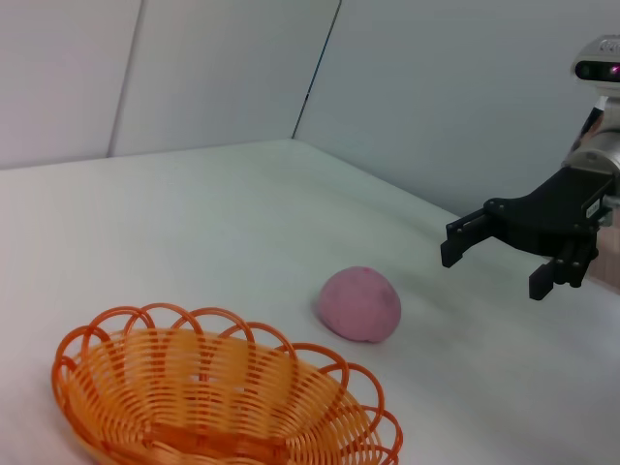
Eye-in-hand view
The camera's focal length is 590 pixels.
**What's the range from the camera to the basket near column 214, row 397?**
Roughly 33.4 centimetres.

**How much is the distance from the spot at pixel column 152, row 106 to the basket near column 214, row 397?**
Roughly 39.5 centimetres.

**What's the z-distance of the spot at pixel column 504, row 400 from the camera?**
Roughly 45.8 centimetres.

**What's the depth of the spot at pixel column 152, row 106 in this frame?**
Roughly 63.5 centimetres.

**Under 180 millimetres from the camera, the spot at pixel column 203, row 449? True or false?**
False.

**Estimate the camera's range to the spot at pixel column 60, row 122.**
Roughly 54.4 centimetres.

